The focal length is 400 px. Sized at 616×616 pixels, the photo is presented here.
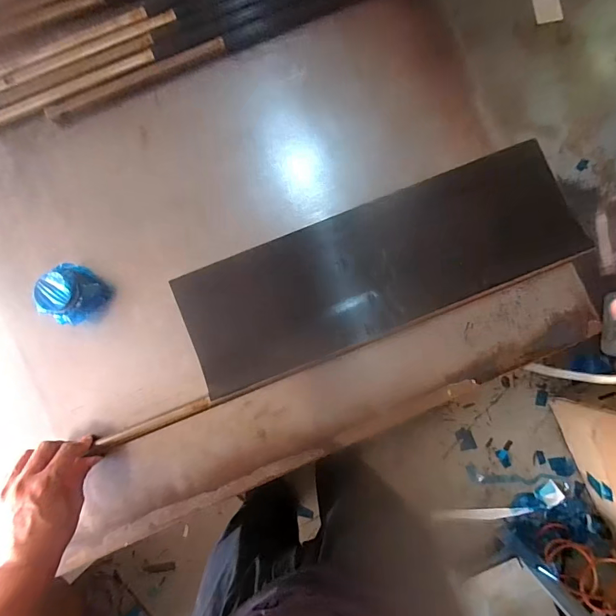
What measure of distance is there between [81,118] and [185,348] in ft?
1.119

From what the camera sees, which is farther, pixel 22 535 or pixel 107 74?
pixel 107 74

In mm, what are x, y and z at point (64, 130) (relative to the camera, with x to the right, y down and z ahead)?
(-331, -242, 547)

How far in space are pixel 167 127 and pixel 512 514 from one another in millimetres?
1477

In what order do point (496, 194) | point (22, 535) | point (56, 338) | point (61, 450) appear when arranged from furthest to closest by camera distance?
point (496, 194), point (56, 338), point (61, 450), point (22, 535)

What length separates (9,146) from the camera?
21.87 inches

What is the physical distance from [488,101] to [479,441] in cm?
114.5

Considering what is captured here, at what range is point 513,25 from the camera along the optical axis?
1350mm

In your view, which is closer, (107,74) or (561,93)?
(107,74)

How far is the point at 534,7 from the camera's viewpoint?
1350mm

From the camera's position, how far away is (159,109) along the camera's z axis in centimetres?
55.0

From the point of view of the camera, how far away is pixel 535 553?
1.282 m

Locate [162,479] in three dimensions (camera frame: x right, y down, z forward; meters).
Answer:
(-0.194, 0.228, 0.536)

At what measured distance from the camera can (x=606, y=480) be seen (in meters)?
1.170

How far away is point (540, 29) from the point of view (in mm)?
1377

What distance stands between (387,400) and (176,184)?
40.7 cm

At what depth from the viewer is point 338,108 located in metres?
0.558

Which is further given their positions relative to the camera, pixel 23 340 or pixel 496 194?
pixel 496 194

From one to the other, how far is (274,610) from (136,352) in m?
0.343

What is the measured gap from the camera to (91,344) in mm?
538

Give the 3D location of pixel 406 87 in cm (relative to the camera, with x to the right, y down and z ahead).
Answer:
(13.6, -30.4, 55.4)

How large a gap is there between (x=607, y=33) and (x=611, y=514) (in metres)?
1.595

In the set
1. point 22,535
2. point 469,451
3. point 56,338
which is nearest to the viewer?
point 22,535
